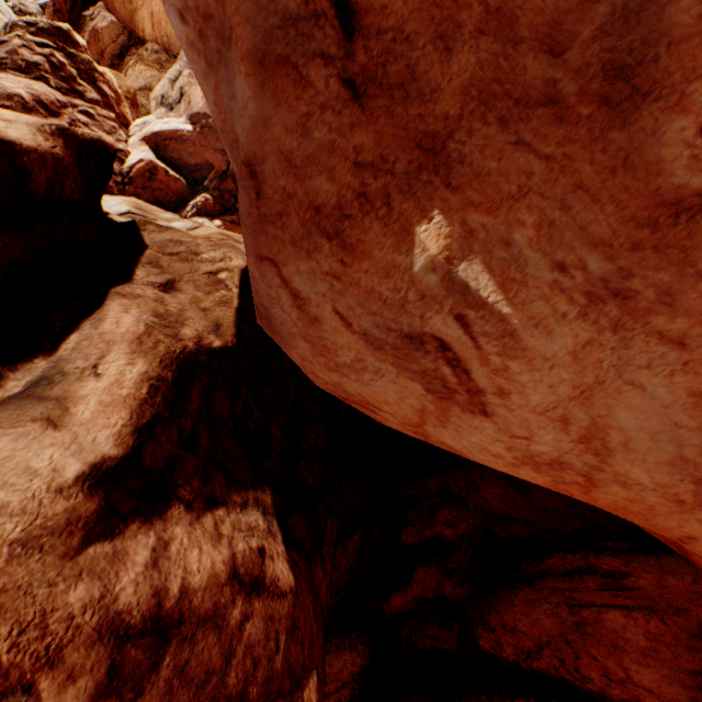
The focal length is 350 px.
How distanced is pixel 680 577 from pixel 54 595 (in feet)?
31.1

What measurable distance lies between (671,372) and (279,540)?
6432 millimetres

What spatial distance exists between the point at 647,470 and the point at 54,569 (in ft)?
18.9

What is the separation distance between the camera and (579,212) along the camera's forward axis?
2.94 metres

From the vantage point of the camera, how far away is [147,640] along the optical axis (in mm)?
3885

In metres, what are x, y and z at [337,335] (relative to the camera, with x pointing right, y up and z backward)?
(-0.16, 0.19, -4.11)

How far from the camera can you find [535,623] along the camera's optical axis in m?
6.62

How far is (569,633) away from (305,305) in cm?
753

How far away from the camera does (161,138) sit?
2170 centimetres

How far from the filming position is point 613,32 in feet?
9.32

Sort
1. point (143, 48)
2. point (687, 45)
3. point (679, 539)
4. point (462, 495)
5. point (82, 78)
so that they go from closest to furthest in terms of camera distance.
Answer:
point (687, 45)
point (679, 539)
point (462, 495)
point (82, 78)
point (143, 48)

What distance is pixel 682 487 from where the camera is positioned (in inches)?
122

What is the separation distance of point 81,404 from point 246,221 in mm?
3200

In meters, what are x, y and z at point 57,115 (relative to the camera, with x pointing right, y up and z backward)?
(-16.16, 12.96, -19.33)

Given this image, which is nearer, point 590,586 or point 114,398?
point 114,398

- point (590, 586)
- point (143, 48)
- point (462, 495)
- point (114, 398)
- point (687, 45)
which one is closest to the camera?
point (687, 45)

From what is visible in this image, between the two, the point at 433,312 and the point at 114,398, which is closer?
the point at 433,312

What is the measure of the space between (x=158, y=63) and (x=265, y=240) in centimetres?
4452

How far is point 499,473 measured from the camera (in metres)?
8.74

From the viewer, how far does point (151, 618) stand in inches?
157

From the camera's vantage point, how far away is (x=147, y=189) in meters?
21.1

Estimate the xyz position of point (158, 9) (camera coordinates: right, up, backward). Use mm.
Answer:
(-17721, 31454, -32312)
